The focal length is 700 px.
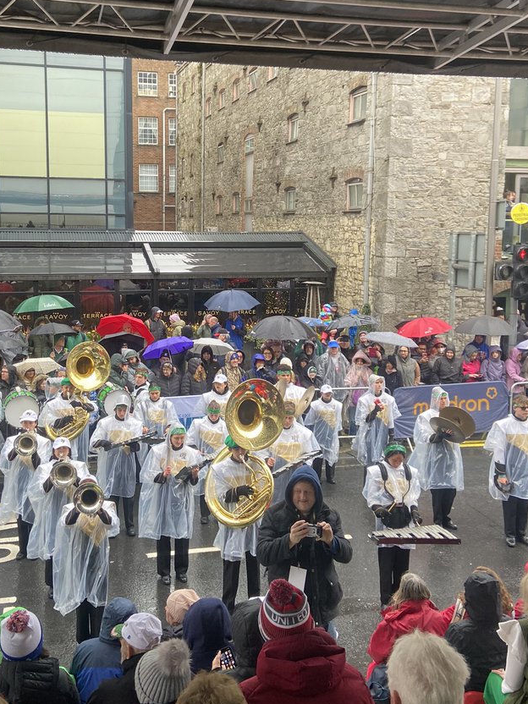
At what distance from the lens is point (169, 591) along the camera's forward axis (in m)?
7.36

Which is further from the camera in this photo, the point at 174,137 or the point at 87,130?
the point at 174,137

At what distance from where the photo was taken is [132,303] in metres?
18.3

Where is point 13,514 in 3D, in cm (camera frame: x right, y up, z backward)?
(-291, -188, -810)

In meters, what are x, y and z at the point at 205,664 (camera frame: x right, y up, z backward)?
(-0.32, -1.65, -3.81)

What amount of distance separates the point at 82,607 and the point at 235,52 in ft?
17.2

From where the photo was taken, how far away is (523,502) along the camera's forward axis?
334 inches

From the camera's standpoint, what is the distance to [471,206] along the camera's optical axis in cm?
1719

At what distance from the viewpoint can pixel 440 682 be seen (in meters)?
2.39

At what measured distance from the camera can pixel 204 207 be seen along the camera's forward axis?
3423 cm

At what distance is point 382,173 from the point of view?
17.1 metres

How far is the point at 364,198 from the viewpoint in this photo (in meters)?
18.0

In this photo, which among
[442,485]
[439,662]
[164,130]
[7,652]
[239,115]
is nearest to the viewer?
[439,662]

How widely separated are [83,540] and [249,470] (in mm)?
1659

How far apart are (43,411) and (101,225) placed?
12297 mm

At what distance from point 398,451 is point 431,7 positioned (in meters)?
3.99

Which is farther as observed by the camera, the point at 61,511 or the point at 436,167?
the point at 436,167

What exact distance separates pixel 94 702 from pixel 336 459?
23.5 ft

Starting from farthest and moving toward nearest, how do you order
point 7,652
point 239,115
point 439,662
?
point 239,115
point 7,652
point 439,662

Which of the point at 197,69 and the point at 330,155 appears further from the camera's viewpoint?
the point at 197,69

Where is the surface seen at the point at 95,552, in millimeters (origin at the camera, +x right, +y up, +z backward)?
(-1527, -1804, -6350)

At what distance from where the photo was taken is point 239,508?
21.8 feet

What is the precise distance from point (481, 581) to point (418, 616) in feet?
2.04
